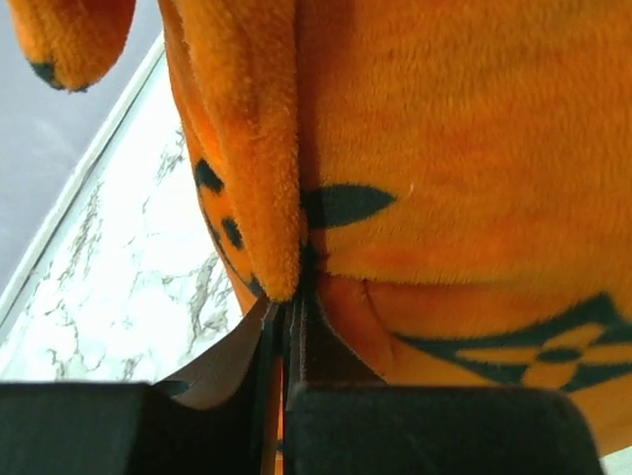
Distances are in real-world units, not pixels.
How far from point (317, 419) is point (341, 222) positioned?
100mm

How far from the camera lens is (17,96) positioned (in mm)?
498

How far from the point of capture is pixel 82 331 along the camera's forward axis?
0.511 m

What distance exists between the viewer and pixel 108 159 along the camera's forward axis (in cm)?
57.1

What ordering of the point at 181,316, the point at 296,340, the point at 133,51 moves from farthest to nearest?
the point at 133,51, the point at 181,316, the point at 296,340

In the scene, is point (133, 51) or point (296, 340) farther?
point (133, 51)

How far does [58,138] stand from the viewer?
555 mm

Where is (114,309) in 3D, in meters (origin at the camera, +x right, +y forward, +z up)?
(-0.211, 0.506, -0.075)

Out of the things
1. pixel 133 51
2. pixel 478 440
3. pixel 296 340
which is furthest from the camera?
pixel 133 51

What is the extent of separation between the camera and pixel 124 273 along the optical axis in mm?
515

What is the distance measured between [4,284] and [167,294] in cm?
22.8

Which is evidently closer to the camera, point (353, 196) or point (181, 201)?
point (353, 196)

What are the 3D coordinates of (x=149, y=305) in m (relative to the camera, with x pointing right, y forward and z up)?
(-0.171, 0.494, -0.070)

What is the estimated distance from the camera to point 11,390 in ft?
0.109

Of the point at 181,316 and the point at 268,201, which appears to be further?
the point at 181,316

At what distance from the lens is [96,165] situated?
1.890 feet

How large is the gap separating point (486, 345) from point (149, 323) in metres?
0.401

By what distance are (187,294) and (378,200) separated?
393mm

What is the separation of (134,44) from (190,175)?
0.646 feet

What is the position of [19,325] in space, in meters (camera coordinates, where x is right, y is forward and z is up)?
(-0.335, 0.541, -0.099)

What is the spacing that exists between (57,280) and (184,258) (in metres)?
0.164

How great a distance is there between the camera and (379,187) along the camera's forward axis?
0.123m

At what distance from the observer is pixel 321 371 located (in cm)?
8.3
